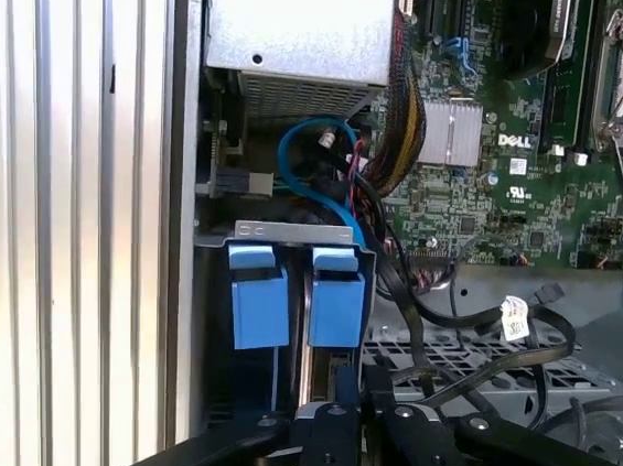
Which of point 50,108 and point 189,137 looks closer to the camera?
point 189,137

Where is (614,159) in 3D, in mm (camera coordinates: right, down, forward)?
(233, -57, 326)

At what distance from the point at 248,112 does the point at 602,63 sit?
0.273 metres

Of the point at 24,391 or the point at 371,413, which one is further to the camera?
the point at 24,391

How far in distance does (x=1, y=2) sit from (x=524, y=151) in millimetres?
365

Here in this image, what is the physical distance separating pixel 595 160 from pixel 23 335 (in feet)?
1.441

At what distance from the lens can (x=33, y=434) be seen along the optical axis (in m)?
0.315

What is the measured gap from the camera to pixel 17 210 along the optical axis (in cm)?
30.0

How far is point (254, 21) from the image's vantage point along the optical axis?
5.73 inches

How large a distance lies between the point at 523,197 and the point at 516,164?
0.083ft

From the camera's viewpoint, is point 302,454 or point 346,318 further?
point 346,318

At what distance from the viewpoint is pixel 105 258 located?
31.0cm

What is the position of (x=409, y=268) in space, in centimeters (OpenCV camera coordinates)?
(7.1, 2.6, 31.2)

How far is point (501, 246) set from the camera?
322mm

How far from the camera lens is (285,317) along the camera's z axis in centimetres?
16.6

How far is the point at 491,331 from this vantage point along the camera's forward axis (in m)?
0.322

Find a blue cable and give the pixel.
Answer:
(283, 155)

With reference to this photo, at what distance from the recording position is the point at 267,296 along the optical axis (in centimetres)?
16.4
